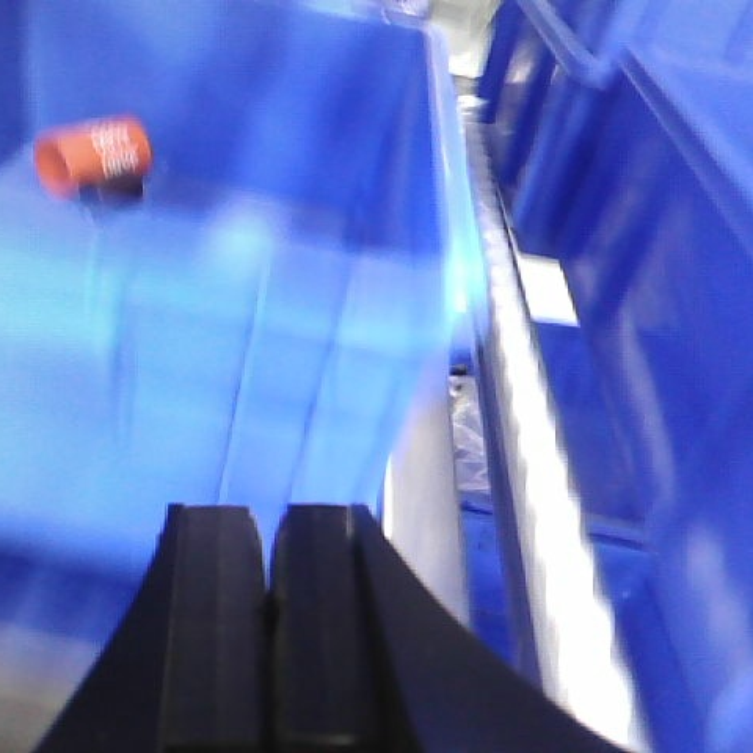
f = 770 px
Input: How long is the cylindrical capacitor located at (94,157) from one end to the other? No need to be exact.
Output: Roughly 9 centimeters at its longest.
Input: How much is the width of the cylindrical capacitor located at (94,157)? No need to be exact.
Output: About 5 centimeters, judging by the image.
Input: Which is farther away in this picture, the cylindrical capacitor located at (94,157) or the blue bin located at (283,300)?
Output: My answer is the cylindrical capacitor.
